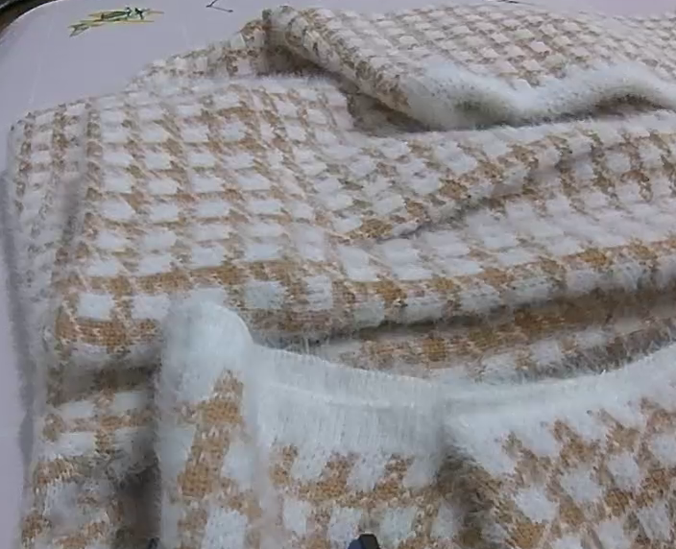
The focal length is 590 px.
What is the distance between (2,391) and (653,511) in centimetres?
18.5

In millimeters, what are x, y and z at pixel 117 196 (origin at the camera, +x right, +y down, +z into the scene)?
(-60, -24, 158)

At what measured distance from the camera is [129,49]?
1.096ft

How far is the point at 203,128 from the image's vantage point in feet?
0.610

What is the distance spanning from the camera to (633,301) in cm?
14.6

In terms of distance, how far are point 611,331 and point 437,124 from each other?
0.088 m

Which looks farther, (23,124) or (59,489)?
(23,124)

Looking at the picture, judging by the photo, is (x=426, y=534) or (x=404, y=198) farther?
(x=404, y=198)

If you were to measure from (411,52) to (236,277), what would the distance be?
13.9cm

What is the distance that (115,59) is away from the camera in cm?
32.5

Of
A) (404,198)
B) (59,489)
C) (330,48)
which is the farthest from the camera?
(330,48)

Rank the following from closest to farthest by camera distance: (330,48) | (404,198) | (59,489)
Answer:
(59,489) → (404,198) → (330,48)

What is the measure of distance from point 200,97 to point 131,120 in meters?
0.026

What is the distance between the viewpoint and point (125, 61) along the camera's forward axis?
1.050 feet

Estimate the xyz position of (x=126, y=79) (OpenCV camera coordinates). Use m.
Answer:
(-0.110, -0.113, 0.301)

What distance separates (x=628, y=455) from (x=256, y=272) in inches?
3.88

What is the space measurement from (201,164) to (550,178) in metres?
0.105

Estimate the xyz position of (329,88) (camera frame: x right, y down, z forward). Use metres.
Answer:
(-0.001, -0.072, 0.220)

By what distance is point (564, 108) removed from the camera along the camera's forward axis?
19.3cm

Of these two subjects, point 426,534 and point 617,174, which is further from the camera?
point 617,174

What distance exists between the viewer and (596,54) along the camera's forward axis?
217 millimetres

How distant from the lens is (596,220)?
16.0 cm

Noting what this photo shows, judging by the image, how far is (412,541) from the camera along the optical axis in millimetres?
115
